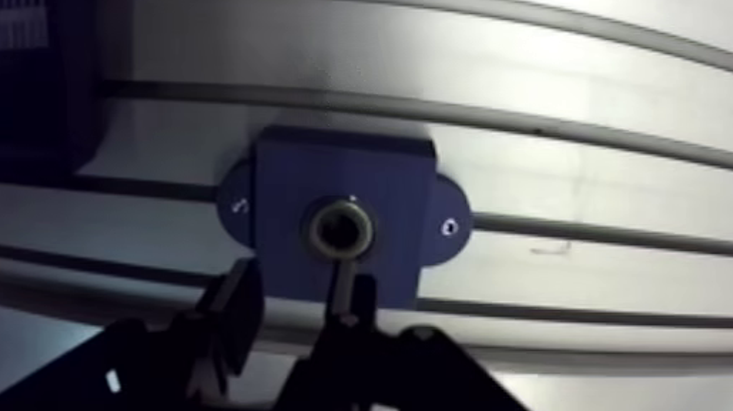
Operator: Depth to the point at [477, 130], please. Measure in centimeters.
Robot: ~24.0 cm
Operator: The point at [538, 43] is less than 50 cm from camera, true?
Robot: yes
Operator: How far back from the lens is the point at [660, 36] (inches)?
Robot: ~8.7 in
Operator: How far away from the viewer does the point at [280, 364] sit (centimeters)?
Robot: ~28.7 cm
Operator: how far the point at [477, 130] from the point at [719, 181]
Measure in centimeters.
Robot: ~13.5 cm
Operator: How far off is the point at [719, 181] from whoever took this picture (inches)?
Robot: ~9.5 in
